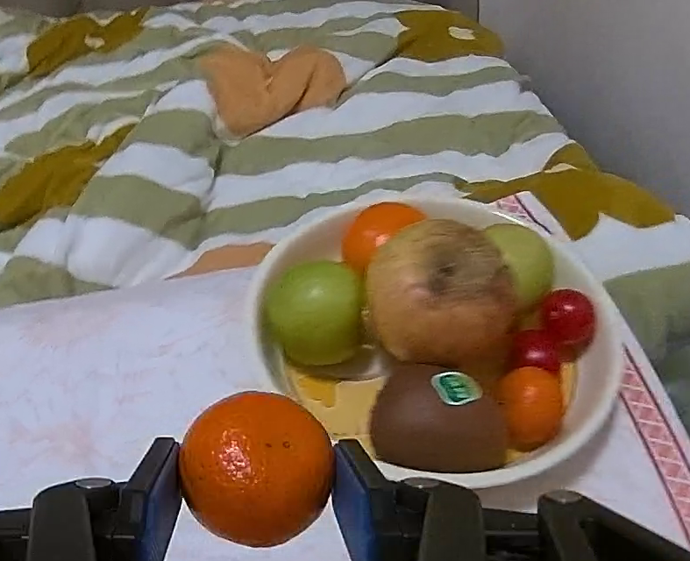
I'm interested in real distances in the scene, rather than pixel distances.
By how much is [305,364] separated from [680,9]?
77.5 centimetres

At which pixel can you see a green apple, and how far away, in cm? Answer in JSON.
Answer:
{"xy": [318, 313], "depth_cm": 31.6}

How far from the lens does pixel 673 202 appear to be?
0.888 metres

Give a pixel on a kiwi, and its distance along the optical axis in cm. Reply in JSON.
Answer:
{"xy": [437, 422], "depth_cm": 27.7}

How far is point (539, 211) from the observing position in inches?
18.33

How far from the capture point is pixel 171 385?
1.104 ft

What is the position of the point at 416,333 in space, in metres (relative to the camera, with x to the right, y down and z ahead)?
(0.032, 0.023, 0.290)

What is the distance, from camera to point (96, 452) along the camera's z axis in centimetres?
30.3

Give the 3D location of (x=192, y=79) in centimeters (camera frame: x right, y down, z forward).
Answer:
(-20.6, -28.2, 86.7)

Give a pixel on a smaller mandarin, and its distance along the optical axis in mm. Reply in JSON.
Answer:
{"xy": [257, 481], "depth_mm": 124}

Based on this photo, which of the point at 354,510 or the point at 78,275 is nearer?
the point at 354,510

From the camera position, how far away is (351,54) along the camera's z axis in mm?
989

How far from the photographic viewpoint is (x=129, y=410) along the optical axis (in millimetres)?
324

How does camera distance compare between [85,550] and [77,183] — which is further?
[77,183]

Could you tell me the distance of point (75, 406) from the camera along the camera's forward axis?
0.323 m

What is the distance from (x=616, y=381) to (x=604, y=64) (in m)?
0.835

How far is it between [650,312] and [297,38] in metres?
0.775

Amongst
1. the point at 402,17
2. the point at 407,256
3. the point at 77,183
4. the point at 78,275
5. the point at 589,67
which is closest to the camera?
the point at 407,256

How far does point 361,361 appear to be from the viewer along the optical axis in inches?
13.66

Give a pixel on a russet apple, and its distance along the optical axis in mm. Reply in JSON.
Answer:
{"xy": [445, 291], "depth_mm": 289}

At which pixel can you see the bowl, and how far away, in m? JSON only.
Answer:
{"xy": [608, 374], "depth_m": 0.314}

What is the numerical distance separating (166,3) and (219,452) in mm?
1424
